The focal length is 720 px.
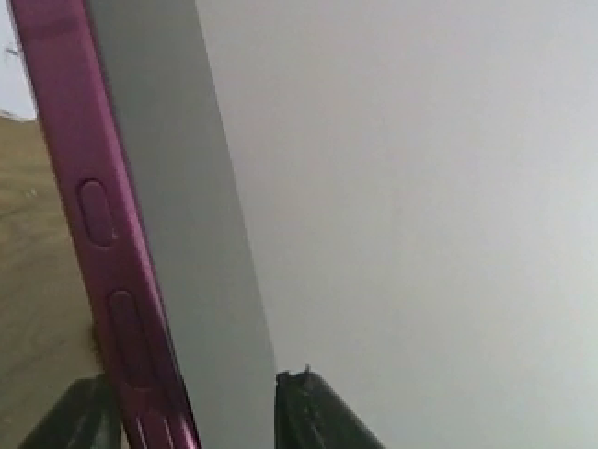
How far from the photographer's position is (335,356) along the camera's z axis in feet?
3.013

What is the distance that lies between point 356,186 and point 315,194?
49 millimetres

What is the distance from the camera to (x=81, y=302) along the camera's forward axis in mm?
577

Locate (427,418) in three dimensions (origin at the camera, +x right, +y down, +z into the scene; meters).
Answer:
(0.149, 0.229, 0.916)

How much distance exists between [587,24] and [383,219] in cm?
30.4

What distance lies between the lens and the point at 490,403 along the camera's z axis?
899 millimetres

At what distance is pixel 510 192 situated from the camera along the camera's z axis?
84.6 cm

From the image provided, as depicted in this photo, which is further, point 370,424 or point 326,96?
point 370,424

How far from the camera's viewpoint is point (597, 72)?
0.807 metres

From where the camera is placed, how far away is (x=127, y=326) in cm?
8.8

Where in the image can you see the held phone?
(131, 166)

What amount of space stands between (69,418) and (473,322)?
839 millimetres

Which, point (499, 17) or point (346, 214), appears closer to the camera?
point (499, 17)

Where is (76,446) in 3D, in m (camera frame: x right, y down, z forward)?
(-0.022, 0.022, 0.071)

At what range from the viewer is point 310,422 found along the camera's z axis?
7.9 centimetres

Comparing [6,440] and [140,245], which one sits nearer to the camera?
[140,245]

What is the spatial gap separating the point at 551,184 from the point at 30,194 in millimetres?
572

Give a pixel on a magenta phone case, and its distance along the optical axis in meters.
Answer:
[61, 74], 0.078 meters

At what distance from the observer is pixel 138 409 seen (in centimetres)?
9.1
